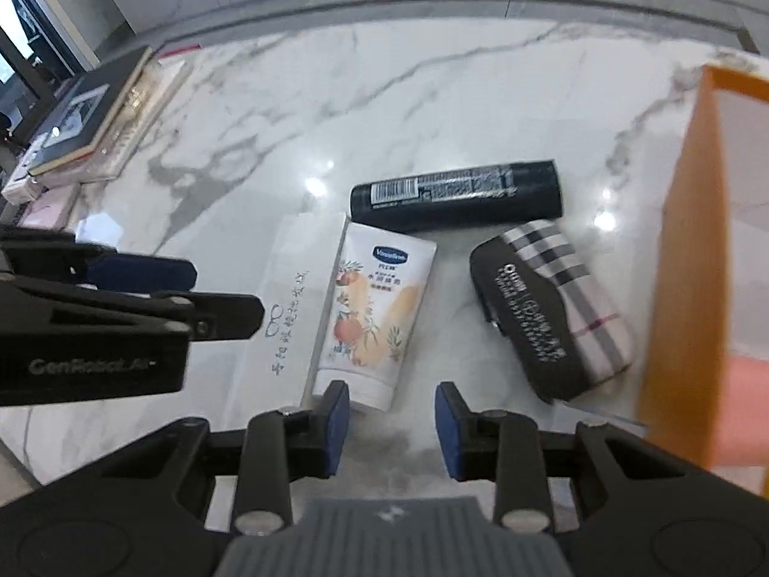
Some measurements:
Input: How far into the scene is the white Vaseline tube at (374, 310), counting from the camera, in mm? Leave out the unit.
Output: 252
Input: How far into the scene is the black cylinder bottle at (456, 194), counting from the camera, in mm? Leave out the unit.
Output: 276
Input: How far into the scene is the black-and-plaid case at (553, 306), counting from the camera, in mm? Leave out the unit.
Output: 232
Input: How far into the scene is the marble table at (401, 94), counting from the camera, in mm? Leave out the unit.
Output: 386
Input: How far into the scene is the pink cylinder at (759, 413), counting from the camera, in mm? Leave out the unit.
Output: 147
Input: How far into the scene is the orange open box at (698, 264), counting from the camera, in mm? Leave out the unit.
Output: 156
